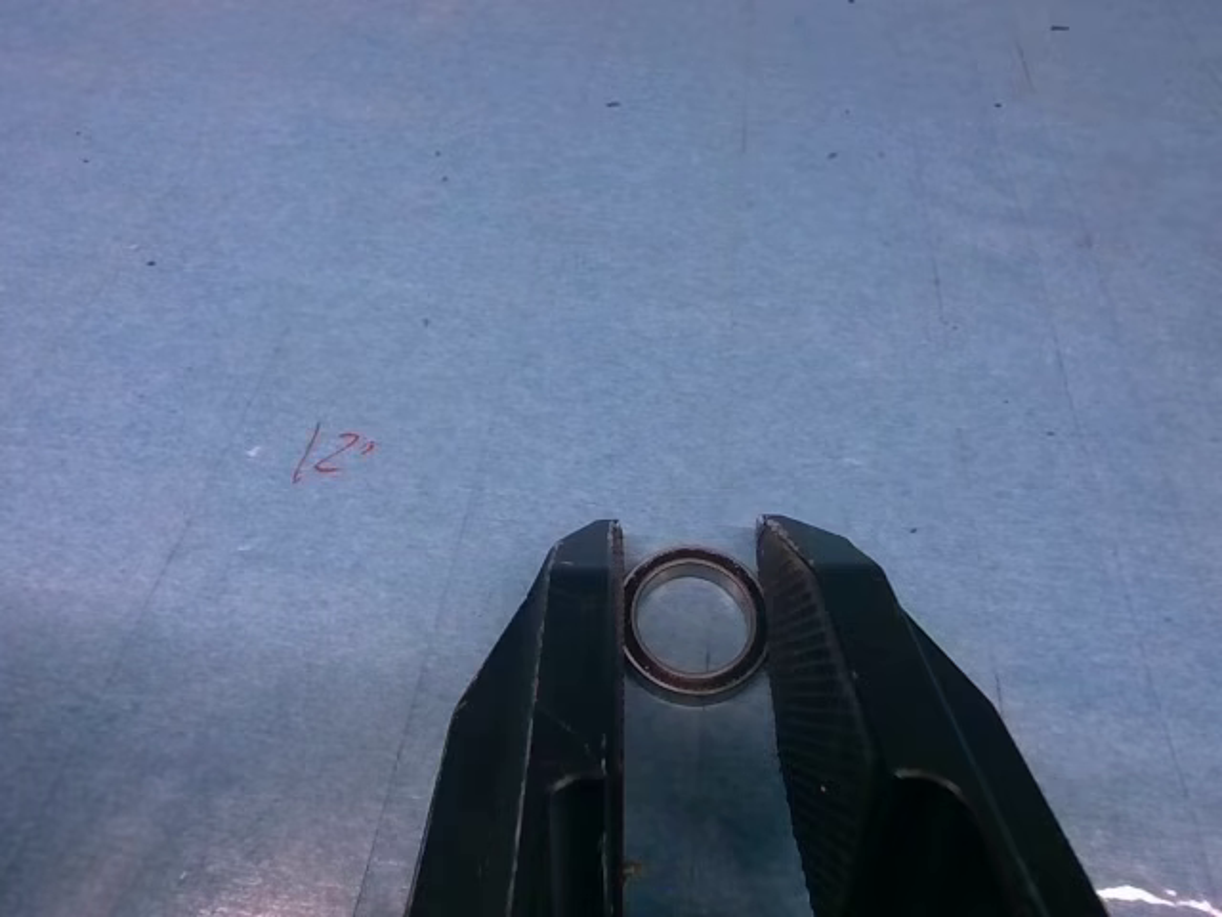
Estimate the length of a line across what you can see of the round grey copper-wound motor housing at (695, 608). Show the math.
Physical size: about 2.2 cm
Opposite edges: (695, 547), (695, 703)
Size in the image = 703 - 547 = 156 px
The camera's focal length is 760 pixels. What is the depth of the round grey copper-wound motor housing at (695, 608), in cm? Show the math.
Depth = focal length * physical size / size in the image = 760 * 2.2 / 156 = 10.7 cm
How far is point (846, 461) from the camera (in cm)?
11.8
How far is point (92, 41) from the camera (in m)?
0.18
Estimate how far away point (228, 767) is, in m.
0.09
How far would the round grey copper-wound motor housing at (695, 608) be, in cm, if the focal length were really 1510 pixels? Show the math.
Depth = focal length * physical size / size in the image = 1510 * 2.2 / 156 = 21.3 cm
